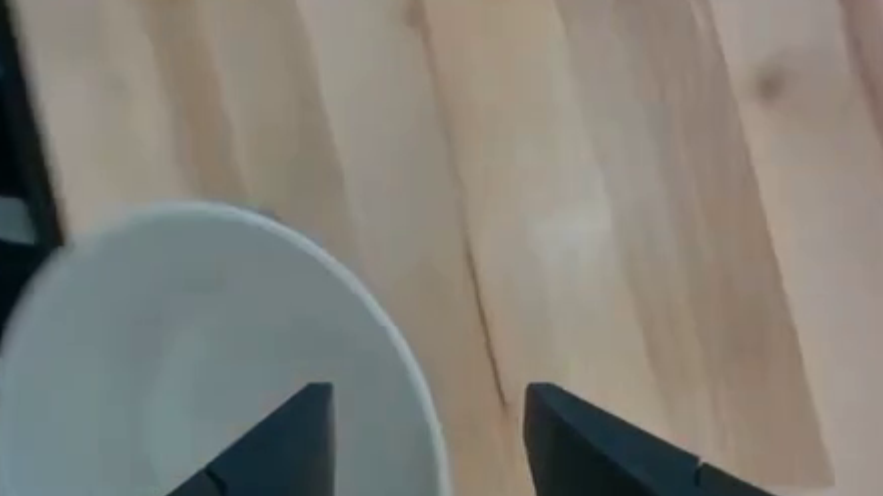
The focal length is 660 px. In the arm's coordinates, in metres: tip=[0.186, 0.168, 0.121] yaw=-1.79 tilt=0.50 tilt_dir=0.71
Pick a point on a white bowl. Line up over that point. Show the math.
White bowl: at (193, 313)
Where the gripper would land: (570, 327)
Gap right in the image ≈ -0.147 m
Gap up in the image ≈ 0.002 m
Image right, in the arm's axes = (cos(yaw), sin(yaw)) = (cos(-1.79), sin(-1.79)) = (-0.217, -0.976)
Image up, in the arm's axes = (-sin(yaw), cos(yaw)) = (0.976, -0.217)
Move = gap right * image right + gap up * image up = -0.147 * (-0.217, -0.976) + 0.002 * (0.976, -0.217) = (0.034, 0.143) m
New position = tip + move = (0.186, 0.168) + (0.034, 0.143) = (0.220, 0.311) m
Distance to move = sqrt(0.034^2 + 0.143^2) = 0.147 m
Lined up already (within 0.02 m)? 0.147 >= 0.02, so no
